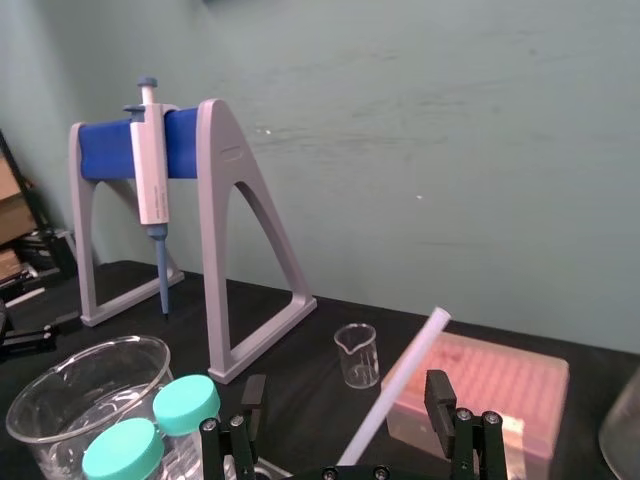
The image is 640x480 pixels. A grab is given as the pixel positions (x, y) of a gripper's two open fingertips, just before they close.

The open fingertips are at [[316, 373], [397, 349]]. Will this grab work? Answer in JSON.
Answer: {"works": true}

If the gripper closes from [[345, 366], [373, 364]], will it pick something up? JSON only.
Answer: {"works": false, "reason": "too_narrow"}

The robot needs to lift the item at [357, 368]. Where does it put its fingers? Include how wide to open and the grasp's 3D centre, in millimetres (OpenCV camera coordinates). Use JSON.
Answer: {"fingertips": [[342, 379], [381, 355]], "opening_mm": 47, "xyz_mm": [36, 113, 370]}

